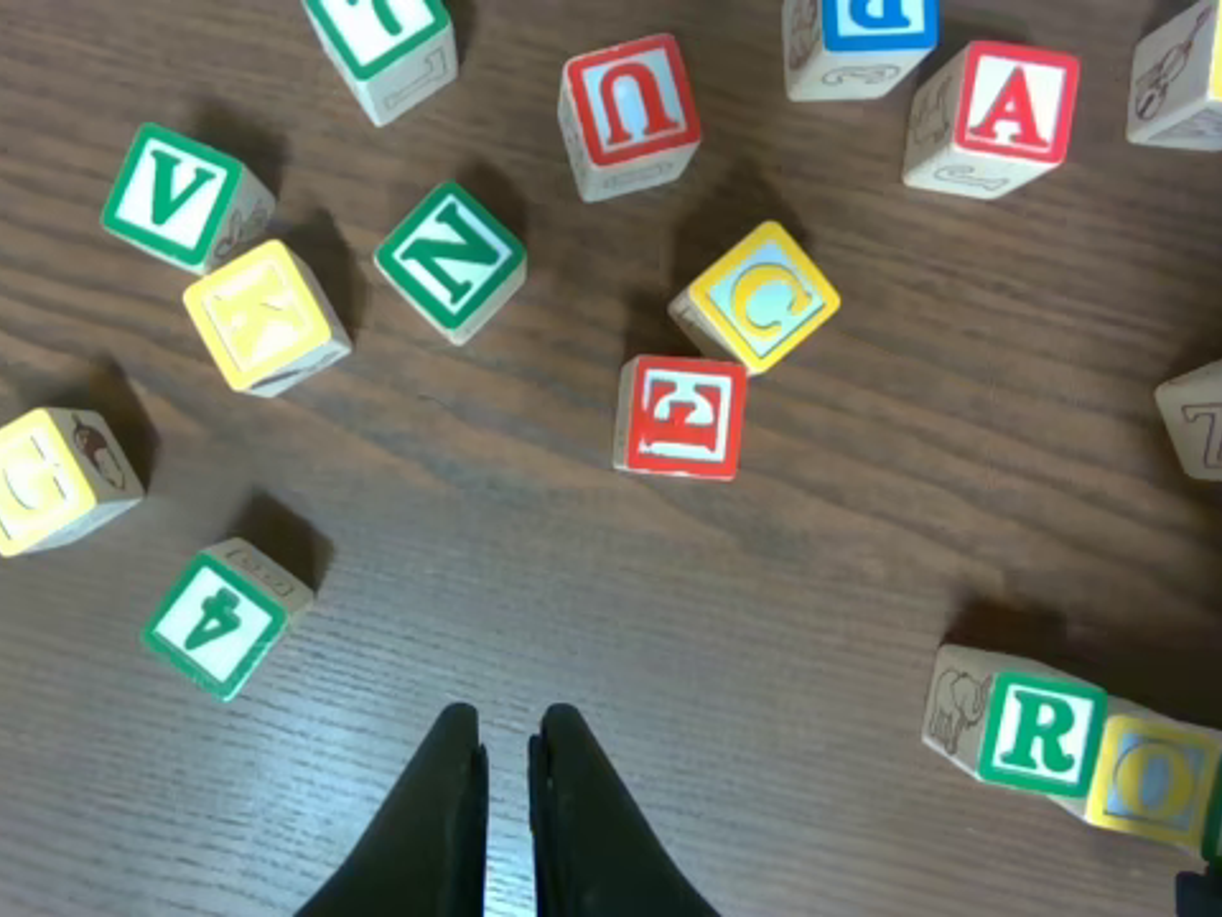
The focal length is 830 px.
Side to side, the width of the red-edged block seen at x=681, y=419 is about 3.1 cm.
The red-edged block seen at x=681, y=419 lies at roughly 21.4 cm from the camera.
The distance from the camera to the wooden block seen at x=47, y=480 comes out to 21.6 cm.
Looking through the camera, the green-framed cube seen at x=449, y=258 is about 21.4 cm away.
